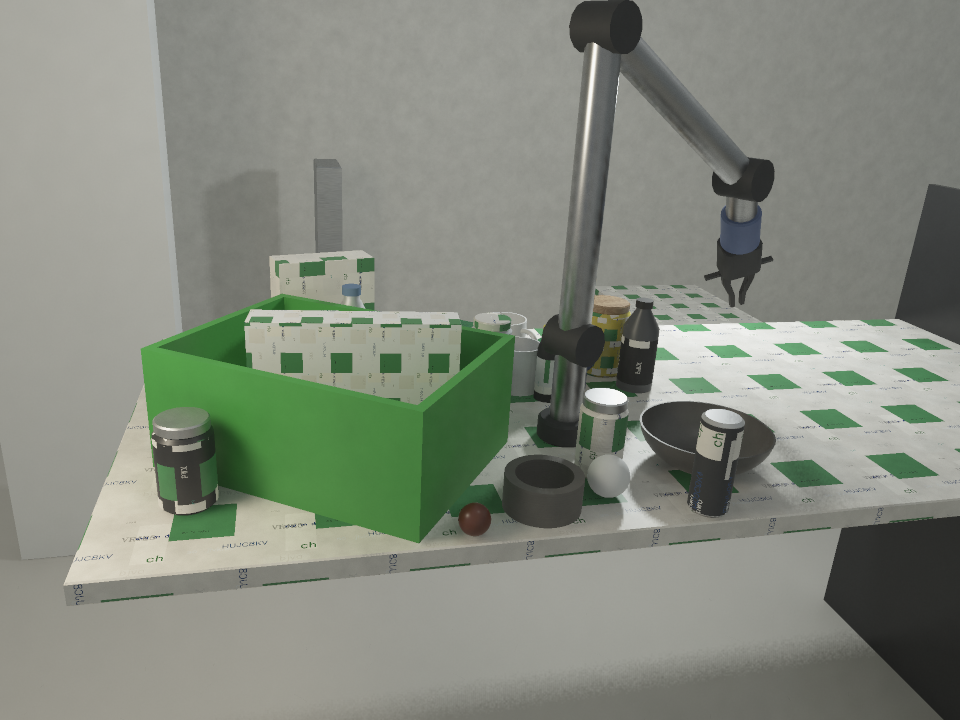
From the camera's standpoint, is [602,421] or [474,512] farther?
[602,421]

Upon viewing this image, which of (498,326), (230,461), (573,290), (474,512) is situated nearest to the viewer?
(474,512)

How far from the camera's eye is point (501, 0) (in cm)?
340.1

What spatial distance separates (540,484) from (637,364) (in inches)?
16.19

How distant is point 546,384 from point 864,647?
4.508ft

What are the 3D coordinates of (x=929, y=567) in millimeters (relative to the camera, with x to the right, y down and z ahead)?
(1075, 496, 1859)

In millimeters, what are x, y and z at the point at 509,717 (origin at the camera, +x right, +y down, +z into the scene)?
(67, 814, 1770)

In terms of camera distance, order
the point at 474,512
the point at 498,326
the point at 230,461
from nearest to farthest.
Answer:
the point at 474,512 < the point at 230,461 < the point at 498,326

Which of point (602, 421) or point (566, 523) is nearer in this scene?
point (566, 523)

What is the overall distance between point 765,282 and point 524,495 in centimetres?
363.3

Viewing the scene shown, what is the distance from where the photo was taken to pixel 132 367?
2.087 meters

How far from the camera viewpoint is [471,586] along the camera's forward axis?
7.244ft

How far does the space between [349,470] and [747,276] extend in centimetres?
81.6

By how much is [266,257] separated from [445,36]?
49.89 inches

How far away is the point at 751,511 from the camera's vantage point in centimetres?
102.5

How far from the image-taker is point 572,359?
112.1 cm

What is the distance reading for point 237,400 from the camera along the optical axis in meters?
0.955

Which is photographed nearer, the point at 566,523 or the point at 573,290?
the point at 566,523

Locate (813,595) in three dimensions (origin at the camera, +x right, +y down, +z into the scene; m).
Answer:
(0.967, 0.683, 2.254)

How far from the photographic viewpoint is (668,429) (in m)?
1.200

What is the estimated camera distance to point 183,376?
97.7 cm

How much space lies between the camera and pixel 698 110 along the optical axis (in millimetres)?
1086

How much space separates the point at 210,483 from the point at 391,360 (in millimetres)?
280
